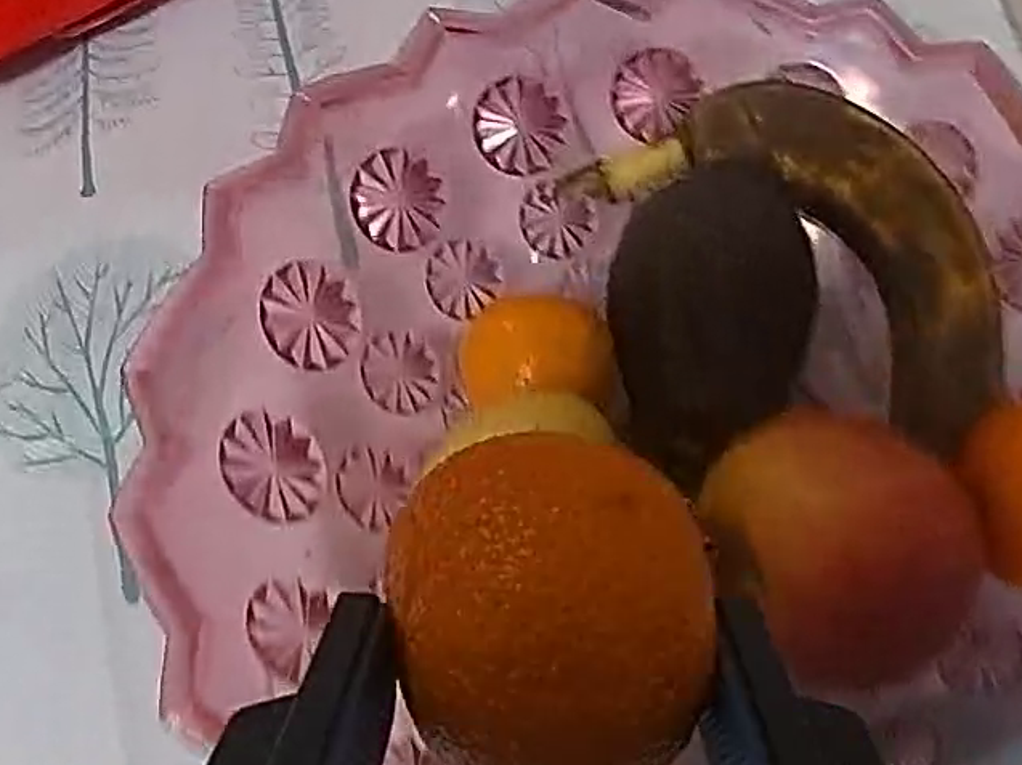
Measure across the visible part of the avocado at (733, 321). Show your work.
True size ~ 5.4 cm
Edges: (613, 344), (816, 306)
Apparent size = sqrt((816 - 613)**2 + (344 - 306)**2) = 207 px
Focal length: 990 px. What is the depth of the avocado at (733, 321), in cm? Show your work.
Distance from the camera = focal length * true size / apparent size = 990 * 5.4 / 207 = 25.8 cm
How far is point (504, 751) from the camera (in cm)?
9.9
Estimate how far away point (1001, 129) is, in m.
0.260
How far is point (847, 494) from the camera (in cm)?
20.3
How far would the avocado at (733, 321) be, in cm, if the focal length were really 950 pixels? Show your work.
Distance from the camera = focal length * true size / apparent size = 950 * 5.4 / 207 = 24.8 cm
